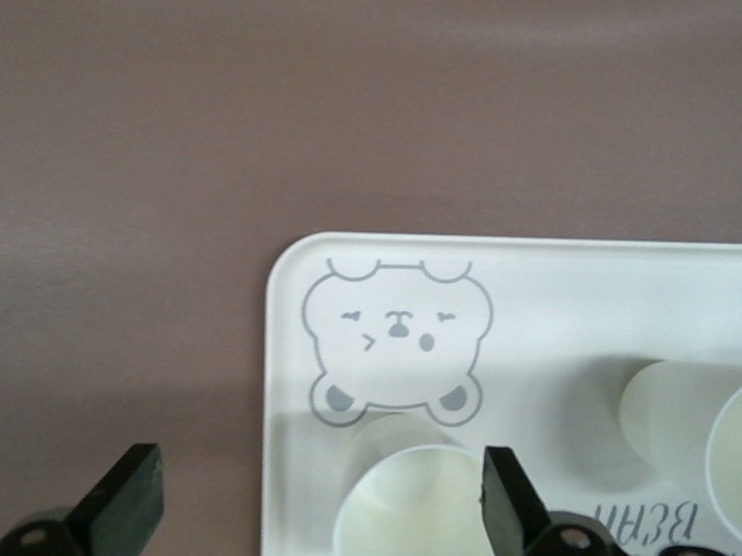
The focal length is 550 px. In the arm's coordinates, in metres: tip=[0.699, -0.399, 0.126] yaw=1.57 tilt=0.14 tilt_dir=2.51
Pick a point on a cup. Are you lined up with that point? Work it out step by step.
Cup: at (715, 425)
Where the gripper would land: (318, 392)
Error right in the image ≈ 0.162 m
Error up in the image ≈ -0.004 m
Image right, in the arm's axes = (cos(yaw), sin(yaw)) = (cos(1.57), sin(1.57)) = (0.001, 1.000)
Image up, in the arm's axes = (-sin(yaw), cos(yaw)) = (-1.000, 0.001)
Move = error right · image right + error up · image up = 0.162 · (0.001, 1.000) + (-0.004) · (-1.000, 0.001) = (0.004, 0.162) m
New position = tip + move = (0.699, -0.399) + (0.004, 0.162) = (0.703, -0.237) m
Length of the move = √(0.004² + 0.162²) = 0.162 m
Lined up (within 0.02 m)? 0.162 ≥ 0.02, so no
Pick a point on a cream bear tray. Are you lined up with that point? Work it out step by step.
Cream bear tray: at (510, 341)
Where the gripper would land: (318, 392)
Error right in the image ≈ 0.105 m
Error up in the image ≈ 0.024 m
Image right, in the arm's axes = (cos(yaw), sin(yaw)) = (cos(1.57), sin(1.57)) = (0.001, 1.000)
Image up, in the arm's axes = (-sin(yaw), cos(yaw)) = (-1.000, 0.001)
Move = error right · image right + error up · image up = 0.105 · (0.001, 1.000) + 0.024 · (-1.000, 0.001) = (-0.024, 0.105) m
New position = tip + move = (0.699, -0.399) + (-0.024, 0.105) = (0.675, -0.294) m
Length of the move = √((-0.024)² + 0.105²) = 0.108 m
Lined up (within 0.02 m)? 0.108 ≥ 0.02, so no
